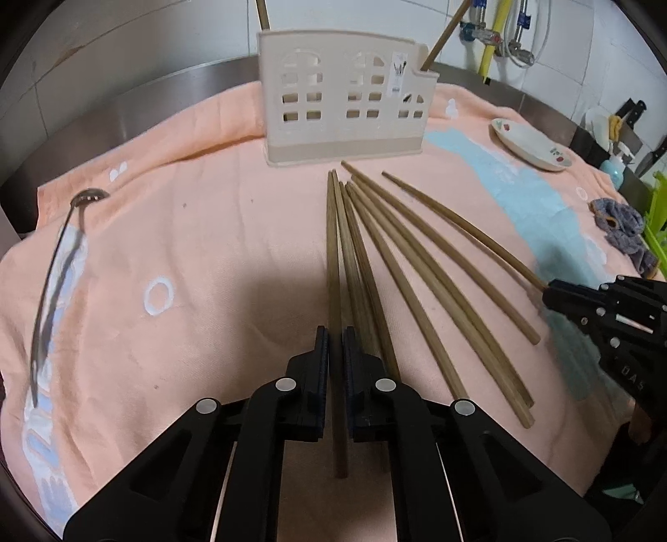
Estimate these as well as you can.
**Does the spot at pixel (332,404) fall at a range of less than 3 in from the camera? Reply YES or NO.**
NO

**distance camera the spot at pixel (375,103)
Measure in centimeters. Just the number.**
21.5

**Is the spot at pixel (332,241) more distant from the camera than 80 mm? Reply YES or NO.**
YES

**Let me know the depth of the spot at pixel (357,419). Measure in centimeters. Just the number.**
6.5

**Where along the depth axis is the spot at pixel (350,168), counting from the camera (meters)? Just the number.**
0.239

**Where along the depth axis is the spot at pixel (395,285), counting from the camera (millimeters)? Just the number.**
159

